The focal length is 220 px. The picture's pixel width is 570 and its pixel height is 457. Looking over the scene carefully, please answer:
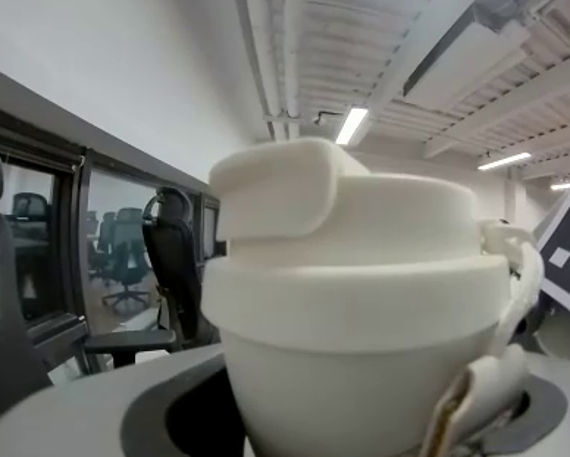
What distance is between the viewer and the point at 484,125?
2222 mm

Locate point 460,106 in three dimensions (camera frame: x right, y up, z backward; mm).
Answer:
(2505, 1928, -2381)

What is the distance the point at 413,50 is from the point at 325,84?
1432 millimetres

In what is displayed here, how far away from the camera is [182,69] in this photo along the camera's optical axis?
4.636 ft

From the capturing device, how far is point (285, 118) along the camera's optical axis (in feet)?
8.90

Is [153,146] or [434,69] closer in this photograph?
[153,146]

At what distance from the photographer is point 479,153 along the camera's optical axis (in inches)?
149.42

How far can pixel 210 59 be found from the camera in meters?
1.78

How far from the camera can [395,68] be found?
1846 mm

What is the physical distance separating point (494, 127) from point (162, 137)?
4671mm

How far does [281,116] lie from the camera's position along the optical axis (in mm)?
2723

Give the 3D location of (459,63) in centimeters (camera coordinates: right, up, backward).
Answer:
(150.4, 161.9, -135.9)

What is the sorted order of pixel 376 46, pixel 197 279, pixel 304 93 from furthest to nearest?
pixel 304 93
pixel 376 46
pixel 197 279

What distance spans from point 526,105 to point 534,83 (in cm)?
30.3

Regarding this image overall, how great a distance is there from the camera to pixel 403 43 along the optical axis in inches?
64.40

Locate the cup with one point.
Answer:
(348, 368)

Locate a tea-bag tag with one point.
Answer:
(451, 456)

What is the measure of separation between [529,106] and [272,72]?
3.04 meters

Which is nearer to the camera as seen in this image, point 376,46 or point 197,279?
point 197,279
